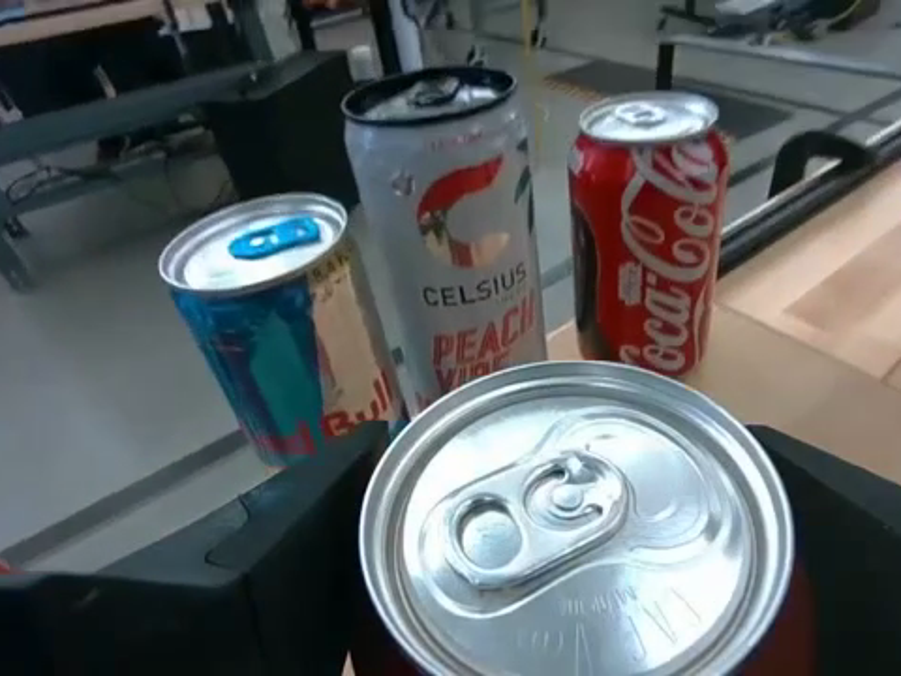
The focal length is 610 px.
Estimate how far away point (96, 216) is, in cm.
263.6
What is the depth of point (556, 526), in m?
0.080
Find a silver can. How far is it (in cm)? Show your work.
Position in the image: (577, 524)
Edge pixels: (363, 519), (789, 519)
Size in pixels = 789 − 363 = 426 px
Physical size ≈ 5.5 cm
Distance from the camera = focal length × physical size ÷ size in pixels = 610 × 5.5 ÷ 426 = 7.9 cm
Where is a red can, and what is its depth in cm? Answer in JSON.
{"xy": [648, 162], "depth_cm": 22.4}
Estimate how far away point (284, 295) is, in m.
0.154
